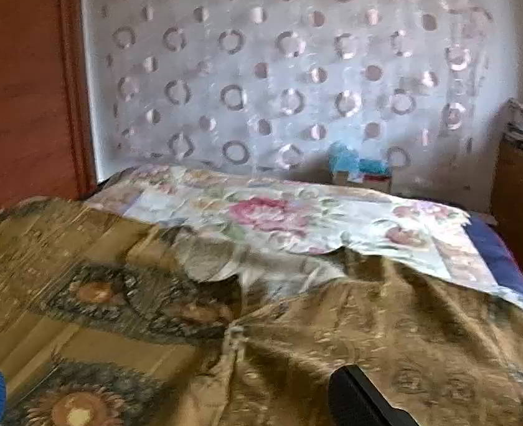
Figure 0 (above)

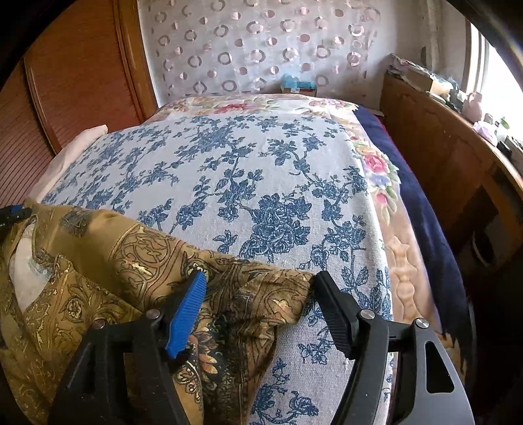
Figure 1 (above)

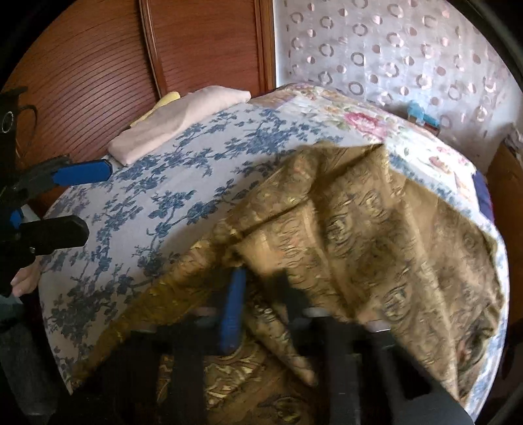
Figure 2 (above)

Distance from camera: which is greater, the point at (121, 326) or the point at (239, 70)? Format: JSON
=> {"answer": "point at (239, 70)"}
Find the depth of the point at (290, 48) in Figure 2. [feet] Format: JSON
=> {"answer_ft": 4.8}
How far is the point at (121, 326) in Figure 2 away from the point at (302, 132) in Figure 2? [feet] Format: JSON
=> {"answer_ft": 1.0}
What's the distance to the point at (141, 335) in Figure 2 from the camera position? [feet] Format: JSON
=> {"answer_ft": 0.2}
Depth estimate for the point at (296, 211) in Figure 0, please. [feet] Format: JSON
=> {"answer_ft": 4.2}
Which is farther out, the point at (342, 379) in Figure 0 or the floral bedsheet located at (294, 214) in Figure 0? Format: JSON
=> {"answer": "floral bedsheet located at (294, 214) in Figure 0"}
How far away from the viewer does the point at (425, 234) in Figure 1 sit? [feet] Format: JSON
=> {"answer_ft": 1.3}
